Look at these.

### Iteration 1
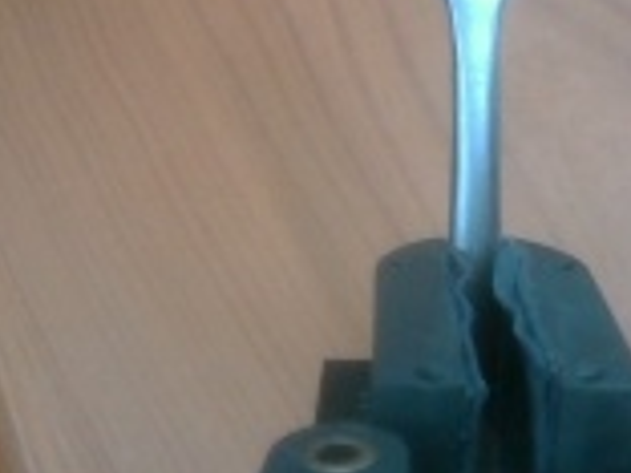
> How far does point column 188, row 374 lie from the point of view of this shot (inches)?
About 7.2 inches from the camera.

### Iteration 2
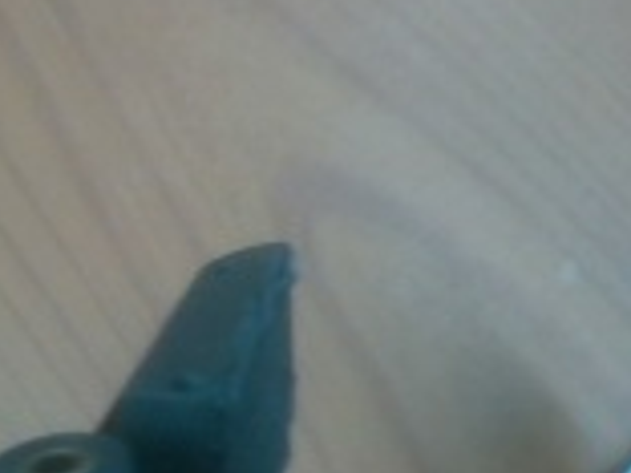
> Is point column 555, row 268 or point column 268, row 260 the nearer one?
Closer: point column 268, row 260
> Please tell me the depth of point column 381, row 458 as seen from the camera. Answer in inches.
The camera is 5.4 inches from point column 381, row 458.

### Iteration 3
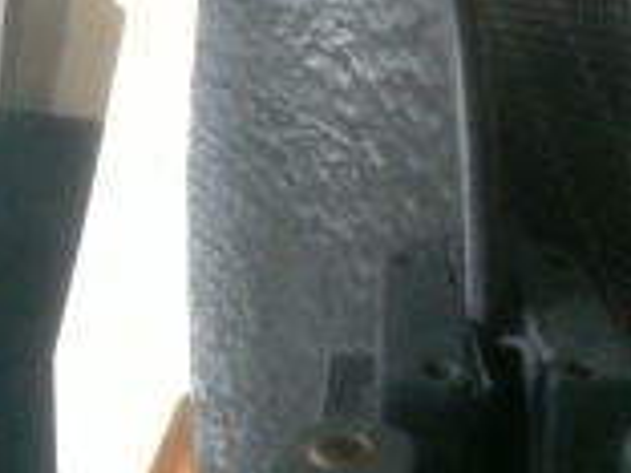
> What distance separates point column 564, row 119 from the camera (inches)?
It's about 5.4 inches away.
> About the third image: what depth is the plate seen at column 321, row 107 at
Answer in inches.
About 7.0 inches.
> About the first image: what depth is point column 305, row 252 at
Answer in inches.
7.4 inches from the camera.
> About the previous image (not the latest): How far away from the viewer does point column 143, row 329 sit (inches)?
Roughly 5.9 inches.
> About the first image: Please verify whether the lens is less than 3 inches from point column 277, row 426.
no
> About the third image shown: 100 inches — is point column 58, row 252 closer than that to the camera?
yes
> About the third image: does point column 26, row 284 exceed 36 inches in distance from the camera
yes
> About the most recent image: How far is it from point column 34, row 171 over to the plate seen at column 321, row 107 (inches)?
Roughly 59.3 inches in a straight line.
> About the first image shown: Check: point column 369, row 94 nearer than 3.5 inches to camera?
no
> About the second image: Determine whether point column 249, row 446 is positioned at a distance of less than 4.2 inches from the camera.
yes
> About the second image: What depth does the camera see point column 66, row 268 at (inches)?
Its depth is about 6.1 inches.
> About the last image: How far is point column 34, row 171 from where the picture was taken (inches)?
It's 62.9 inches away.
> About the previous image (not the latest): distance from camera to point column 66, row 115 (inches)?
Somewhere near 6.5 inches.
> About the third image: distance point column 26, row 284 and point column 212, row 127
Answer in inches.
Somewhere around 56.1 inches.
